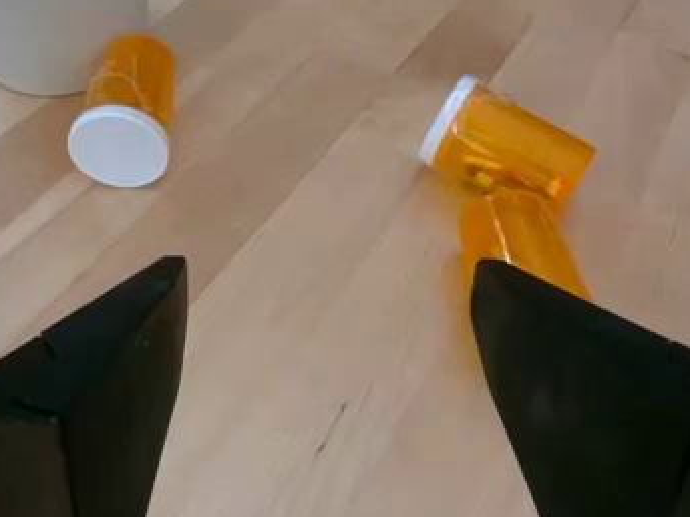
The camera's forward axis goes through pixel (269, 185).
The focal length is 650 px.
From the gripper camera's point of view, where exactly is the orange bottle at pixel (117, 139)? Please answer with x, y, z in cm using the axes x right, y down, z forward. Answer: (-6.8, -2.1, 29.2)
